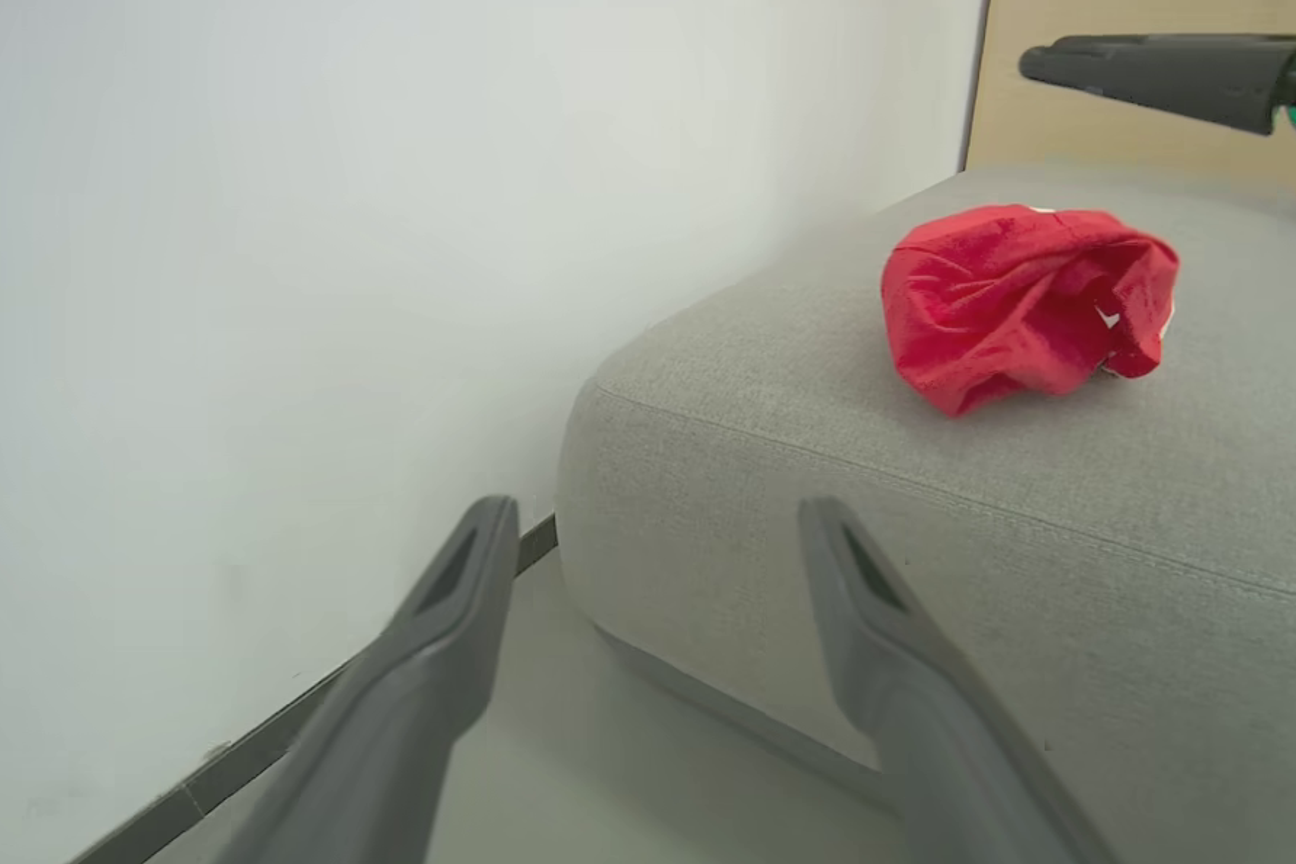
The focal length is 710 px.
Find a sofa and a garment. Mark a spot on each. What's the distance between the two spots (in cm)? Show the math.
Sofa: pixel (1051, 524), depth ≈ 36.4 cm
Garment: pixel (1020, 301), depth ≈ 38.8 cm
Difference across the image ≈ 12.0 cm
Depth difference = 38.8 − 36.4 = 2.4 cm
Total distance = √(difference across the image² + depth difference²) = √(12.0² + 2.4²) = 12.2 cm
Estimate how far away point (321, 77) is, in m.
0.520
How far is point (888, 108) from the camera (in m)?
1.336
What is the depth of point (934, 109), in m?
1.543
